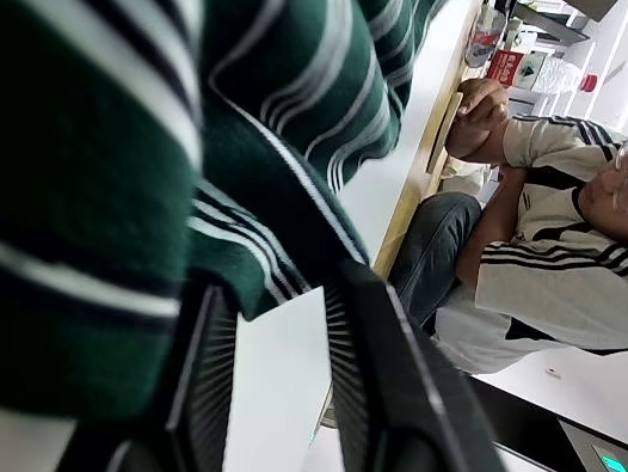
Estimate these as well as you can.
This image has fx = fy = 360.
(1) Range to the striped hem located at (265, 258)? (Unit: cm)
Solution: 8.4cm
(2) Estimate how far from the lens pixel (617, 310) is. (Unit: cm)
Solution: 61.4cm
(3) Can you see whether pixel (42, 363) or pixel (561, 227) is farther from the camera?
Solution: pixel (561, 227)
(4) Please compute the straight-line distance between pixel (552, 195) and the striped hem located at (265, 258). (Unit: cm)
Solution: 84.8cm
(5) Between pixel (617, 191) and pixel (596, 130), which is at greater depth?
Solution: pixel (596, 130)
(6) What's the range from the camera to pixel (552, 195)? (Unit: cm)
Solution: 77.3cm
